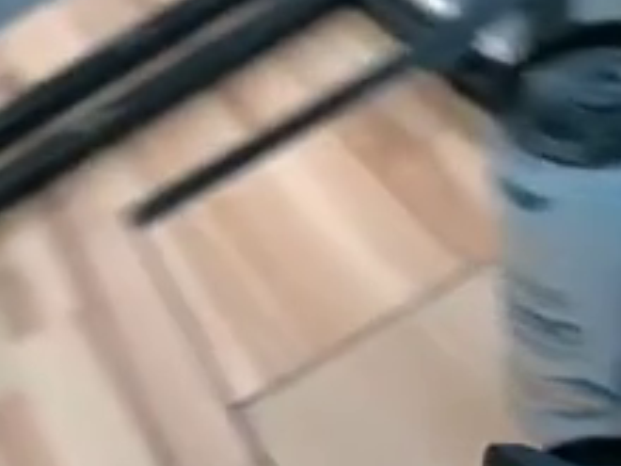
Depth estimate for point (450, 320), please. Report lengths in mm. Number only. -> 410
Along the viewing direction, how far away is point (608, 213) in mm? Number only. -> 256
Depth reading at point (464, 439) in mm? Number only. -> 375
